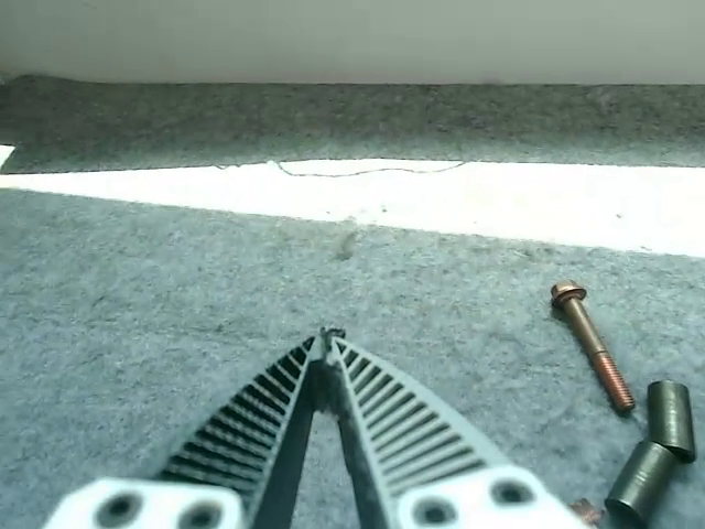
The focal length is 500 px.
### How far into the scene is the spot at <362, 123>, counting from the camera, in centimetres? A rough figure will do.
The spot at <362, 123> appears at a camera distance of 43 cm.

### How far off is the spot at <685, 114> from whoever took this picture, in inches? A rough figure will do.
Measured from the camera, the spot at <685, 114> is 16 in away.

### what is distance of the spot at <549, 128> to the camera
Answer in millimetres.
The distance from the camera to the spot at <549, 128> is 408 mm.

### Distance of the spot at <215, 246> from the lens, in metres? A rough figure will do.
From the lens, the spot at <215, 246> is about 0.34 m away.

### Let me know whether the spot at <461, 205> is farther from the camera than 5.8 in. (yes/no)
yes

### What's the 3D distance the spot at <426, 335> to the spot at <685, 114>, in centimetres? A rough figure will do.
The distance of the spot at <426, 335> from the spot at <685, 114> is about 31 cm.

